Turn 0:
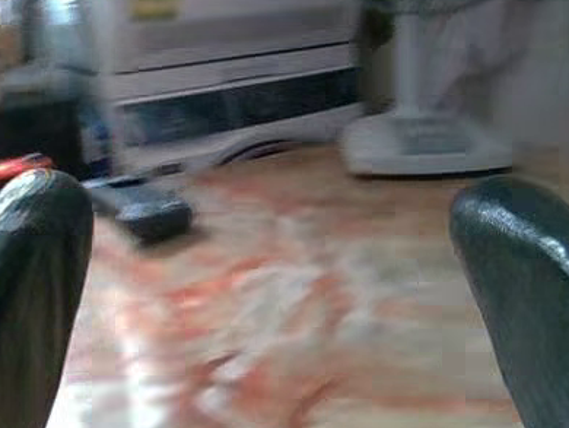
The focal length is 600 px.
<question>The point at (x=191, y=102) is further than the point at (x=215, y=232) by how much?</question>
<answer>419 mm.</answer>
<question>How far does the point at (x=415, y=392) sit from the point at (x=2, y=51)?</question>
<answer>969 mm.</answer>
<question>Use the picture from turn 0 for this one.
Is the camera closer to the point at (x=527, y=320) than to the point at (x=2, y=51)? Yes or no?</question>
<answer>Yes.</answer>
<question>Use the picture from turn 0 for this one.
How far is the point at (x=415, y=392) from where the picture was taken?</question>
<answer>413 mm.</answer>
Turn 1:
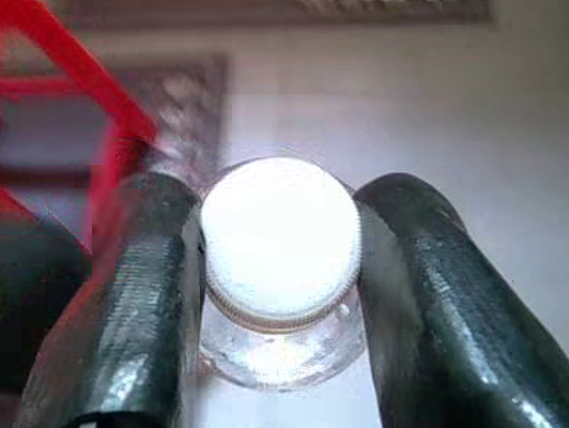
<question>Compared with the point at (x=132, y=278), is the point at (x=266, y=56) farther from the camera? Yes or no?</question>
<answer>Yes.</answer>
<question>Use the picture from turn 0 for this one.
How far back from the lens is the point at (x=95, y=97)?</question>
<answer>1102 mm.</answer>
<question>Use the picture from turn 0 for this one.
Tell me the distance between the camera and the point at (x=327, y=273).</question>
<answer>577 mm.</answer>
